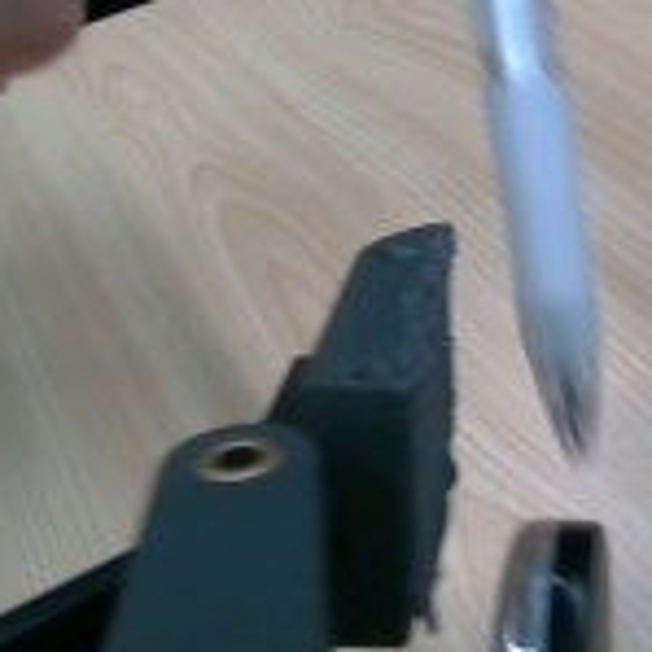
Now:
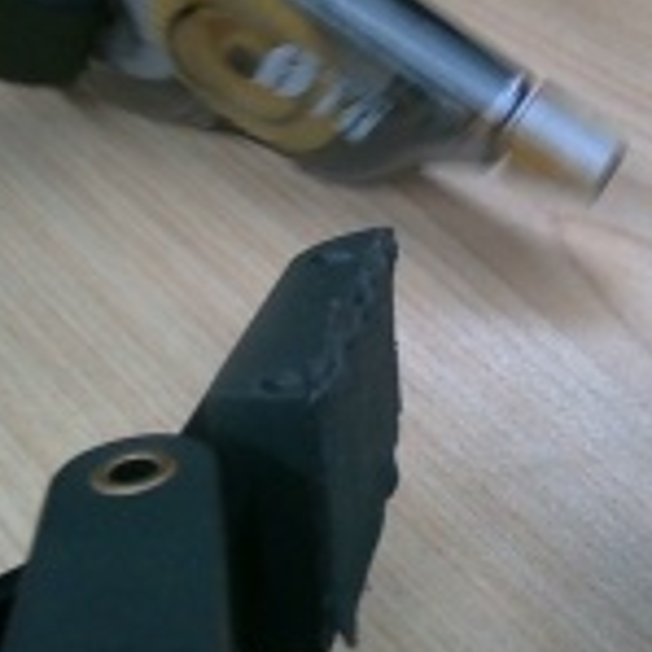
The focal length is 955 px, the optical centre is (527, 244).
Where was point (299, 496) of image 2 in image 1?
on the gripper
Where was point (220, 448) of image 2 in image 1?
on the gripper
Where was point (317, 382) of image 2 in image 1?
on the gripper
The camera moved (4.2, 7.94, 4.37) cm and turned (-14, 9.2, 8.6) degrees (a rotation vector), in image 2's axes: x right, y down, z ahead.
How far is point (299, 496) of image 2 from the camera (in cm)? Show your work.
In image 1: it moves with the camera, so can't triangulate
Depth by eye ≈ 6.5 cm
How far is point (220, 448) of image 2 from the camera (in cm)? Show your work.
In image 1: it moves with the camera, so can't triangulate
Depth by eye ≈ 6.5 cm
